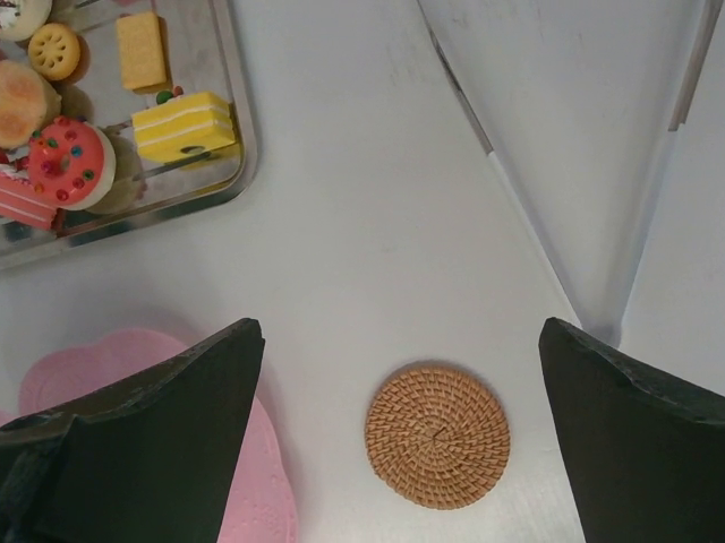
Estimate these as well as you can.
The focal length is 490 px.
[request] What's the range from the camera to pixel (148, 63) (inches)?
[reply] 15.3 inches.
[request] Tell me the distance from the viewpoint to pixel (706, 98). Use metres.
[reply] 0.285 metres.
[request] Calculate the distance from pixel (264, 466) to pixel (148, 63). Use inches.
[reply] 12.5 inches.
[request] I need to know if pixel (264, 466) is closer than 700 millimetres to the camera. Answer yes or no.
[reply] Yes.
